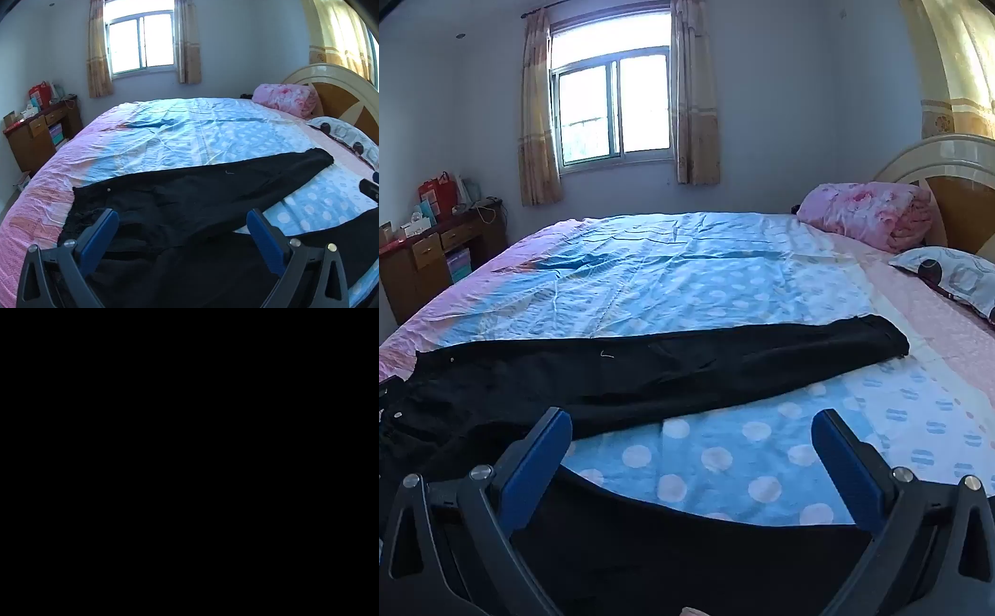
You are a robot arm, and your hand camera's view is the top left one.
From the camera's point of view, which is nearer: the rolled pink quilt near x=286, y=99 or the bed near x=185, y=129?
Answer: the bed
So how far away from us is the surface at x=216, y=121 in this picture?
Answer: 797 mm
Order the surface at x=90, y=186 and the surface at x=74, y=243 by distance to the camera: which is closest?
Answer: the surface at x=74, y=243
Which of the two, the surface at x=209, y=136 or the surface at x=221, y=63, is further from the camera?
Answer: the surface at x=221, y=63
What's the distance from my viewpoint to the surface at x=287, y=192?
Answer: 330 mm
